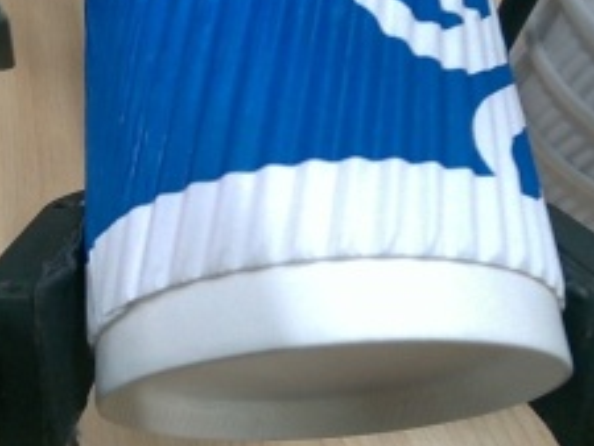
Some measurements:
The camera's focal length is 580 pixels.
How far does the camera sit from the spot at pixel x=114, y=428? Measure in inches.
The depth is 7 inches.
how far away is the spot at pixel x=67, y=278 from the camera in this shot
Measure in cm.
It's roughly 7 centimeters from the lens.
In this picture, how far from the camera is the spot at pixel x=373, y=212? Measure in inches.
2 inches from the camera.
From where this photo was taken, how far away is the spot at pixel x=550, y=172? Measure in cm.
14 centimeters from the camera.
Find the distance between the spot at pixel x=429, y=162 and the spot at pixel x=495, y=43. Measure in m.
Close to 0.02 meters.
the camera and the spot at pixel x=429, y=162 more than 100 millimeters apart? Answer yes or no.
No.
